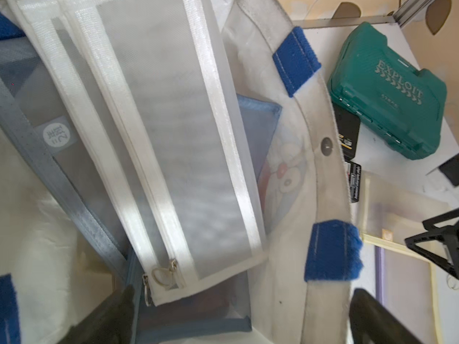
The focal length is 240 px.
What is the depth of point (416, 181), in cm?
49.7
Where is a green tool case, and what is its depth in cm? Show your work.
Location: (396, 96)
Endpoints: (340, 54), (440, 132)
Apparent size = √((440 - 340)² + (132 - 54)²) = 127 px
Physical size ≈ 24.3 cm
Distance from the camera = focal length × physical size / apparent size = 240 × 24.3 / 127 = 45.9 cm
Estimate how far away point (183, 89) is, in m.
0.164
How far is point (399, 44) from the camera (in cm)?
60.6
